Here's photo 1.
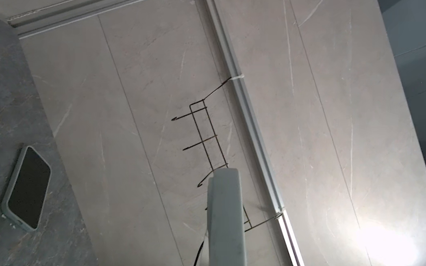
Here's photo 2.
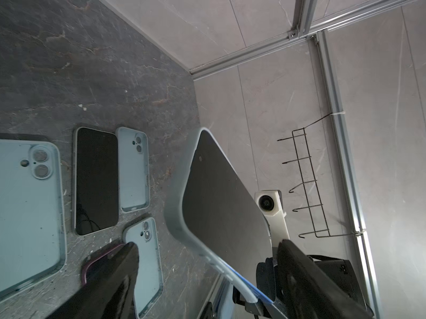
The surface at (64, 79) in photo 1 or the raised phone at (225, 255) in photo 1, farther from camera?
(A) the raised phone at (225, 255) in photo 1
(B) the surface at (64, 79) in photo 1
(B)
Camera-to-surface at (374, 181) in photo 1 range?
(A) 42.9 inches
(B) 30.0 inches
(B)
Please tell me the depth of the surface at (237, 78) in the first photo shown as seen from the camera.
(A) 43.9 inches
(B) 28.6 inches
(B)
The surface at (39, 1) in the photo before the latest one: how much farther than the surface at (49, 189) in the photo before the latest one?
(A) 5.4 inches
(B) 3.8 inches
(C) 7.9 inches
(B)
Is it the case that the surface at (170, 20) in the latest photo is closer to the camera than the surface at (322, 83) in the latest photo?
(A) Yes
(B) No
(A)
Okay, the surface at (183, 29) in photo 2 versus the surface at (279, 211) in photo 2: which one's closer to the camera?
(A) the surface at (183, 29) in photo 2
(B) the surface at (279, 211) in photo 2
(B)
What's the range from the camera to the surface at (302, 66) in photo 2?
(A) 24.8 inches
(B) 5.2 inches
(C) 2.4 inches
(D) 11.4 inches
(A)
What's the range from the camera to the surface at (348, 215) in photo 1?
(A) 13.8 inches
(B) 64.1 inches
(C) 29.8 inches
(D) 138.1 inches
(C)
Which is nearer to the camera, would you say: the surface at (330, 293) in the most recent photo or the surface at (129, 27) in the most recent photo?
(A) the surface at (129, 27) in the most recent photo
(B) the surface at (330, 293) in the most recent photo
(B)
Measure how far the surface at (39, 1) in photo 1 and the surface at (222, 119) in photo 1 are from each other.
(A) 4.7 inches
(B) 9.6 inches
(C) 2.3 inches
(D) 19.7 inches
(D)
